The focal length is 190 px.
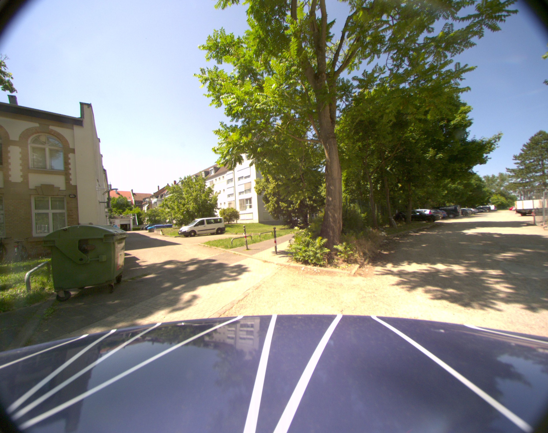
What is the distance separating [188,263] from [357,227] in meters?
7.96

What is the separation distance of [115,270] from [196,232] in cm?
1616

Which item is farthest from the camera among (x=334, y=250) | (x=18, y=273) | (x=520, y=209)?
(x=520, y=209)

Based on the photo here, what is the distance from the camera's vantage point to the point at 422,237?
10.4 meters

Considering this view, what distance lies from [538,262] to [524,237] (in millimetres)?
5650

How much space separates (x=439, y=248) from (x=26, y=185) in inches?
784

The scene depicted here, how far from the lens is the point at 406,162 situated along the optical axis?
13.0 metres

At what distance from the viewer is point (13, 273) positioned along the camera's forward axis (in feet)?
20.4

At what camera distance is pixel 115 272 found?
14.3ft

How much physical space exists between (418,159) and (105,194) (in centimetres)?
2229

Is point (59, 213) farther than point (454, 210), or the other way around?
point (454, 210)

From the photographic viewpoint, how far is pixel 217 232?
2146 cm

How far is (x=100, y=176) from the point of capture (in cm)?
1573

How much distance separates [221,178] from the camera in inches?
1812

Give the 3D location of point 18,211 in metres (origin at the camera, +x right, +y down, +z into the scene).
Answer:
(-13.17, -0.38, 9.86)

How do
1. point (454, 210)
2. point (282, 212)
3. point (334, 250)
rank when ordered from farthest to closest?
point (454, 210)
point (282, 212)
point (334, 250)

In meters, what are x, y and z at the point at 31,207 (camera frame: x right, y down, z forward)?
(-13.02, -0.60, 10.27)

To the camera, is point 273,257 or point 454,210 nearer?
point 273,257

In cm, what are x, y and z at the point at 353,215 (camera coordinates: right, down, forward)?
(376, -12, 924)

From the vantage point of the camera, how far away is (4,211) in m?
9.60

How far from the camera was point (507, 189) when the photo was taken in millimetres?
47409

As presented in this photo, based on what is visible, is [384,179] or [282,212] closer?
[384,179]

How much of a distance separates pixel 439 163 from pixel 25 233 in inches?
981
